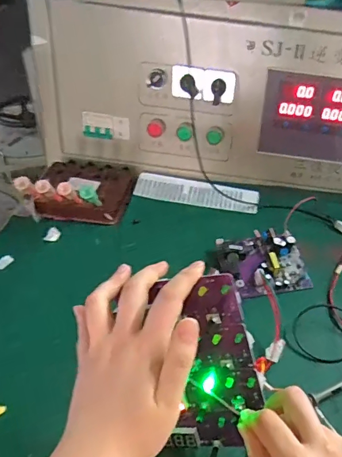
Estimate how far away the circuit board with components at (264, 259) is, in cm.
61.0
